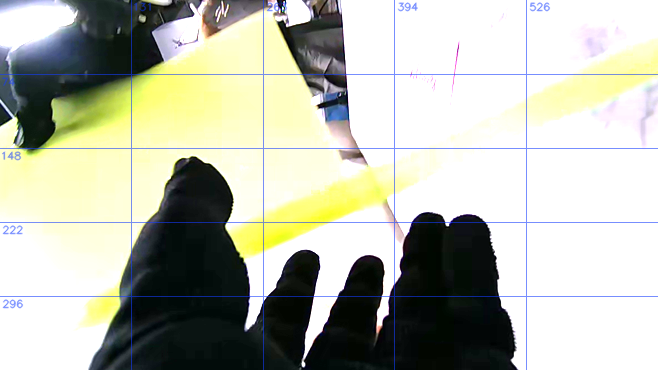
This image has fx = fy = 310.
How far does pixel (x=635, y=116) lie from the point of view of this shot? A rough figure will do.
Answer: ~170 millimetres
